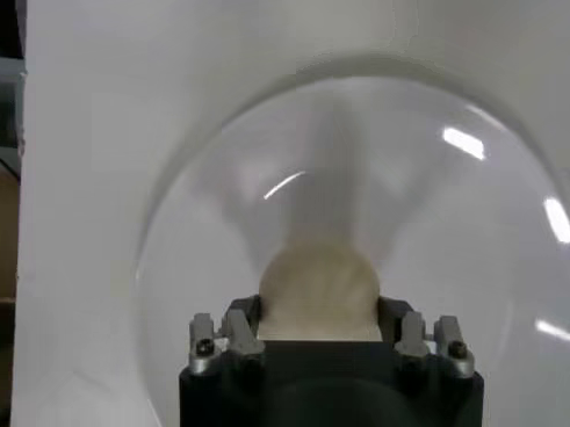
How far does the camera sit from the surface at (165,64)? around 26.5 centimeters
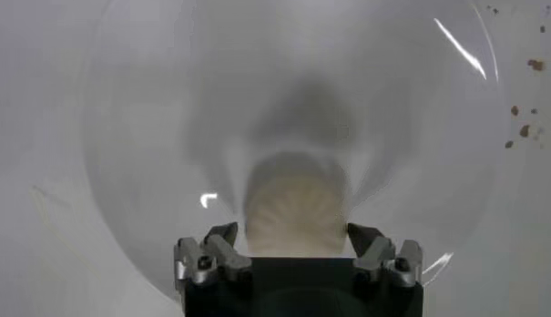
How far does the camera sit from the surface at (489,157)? around 23.8 centimeters
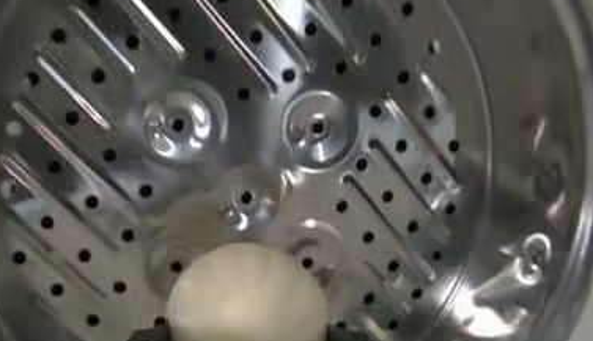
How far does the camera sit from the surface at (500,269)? around 29.0 centimeters
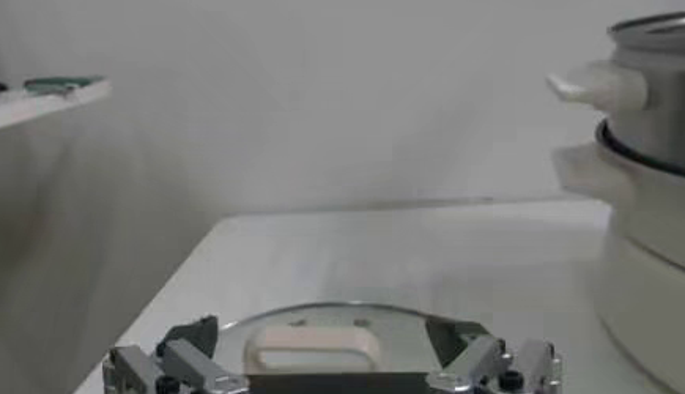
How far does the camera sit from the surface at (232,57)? around 65.9 centimeters
